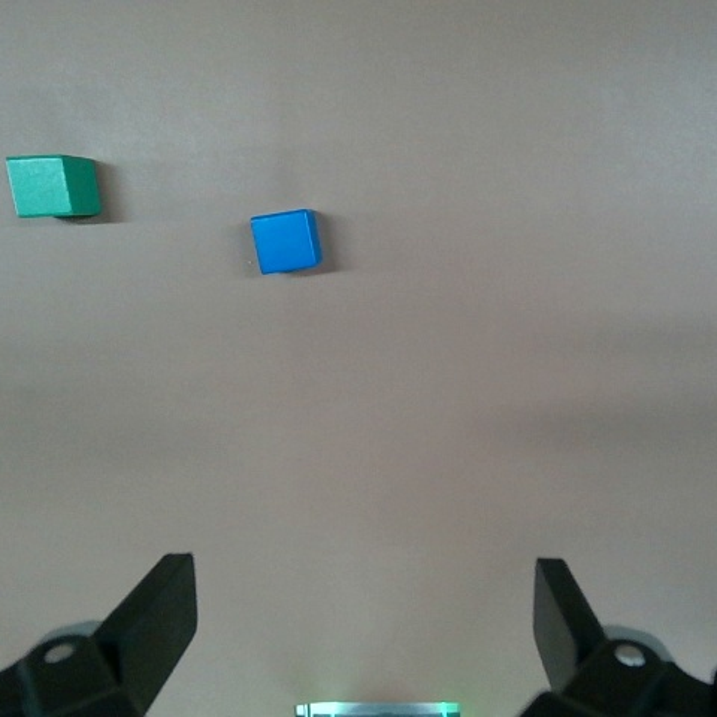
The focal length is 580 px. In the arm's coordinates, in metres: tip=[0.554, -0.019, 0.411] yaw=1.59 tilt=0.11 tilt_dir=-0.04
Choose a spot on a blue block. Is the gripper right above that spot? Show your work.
Blue block: pixel (284, 238)
Going straight down, the gripper lands at: (397, 325)
Offset right in the image: about -0.095 m
Offset up in the image: about 0.087 m
Image right, in the arm's axes = (cos(yaw), sin(yaw)) = (cos(1.59), sin(1.59)) = (-0.019, 1.000)
Image up, in the arm's axes = (-sin(yaw), cos(yaw)) = (-1.000, -0.019)
Move = offset right * image right + offset up * image up = -0.095 * (-0.019, 1.000) + 0.087 * (-1.000, -0.019) = (-0.085, -0.097) m
Target = tip + move = (0.554, -0.019) + (-0.085, -0.097) = (0.469, -0.116) m
Length of the move = sqrt((-0.085)^2 + (-0.097)^2) = 0.129 m
Lined up (within 0.02 m)? 0.129 >= 0.02, so no
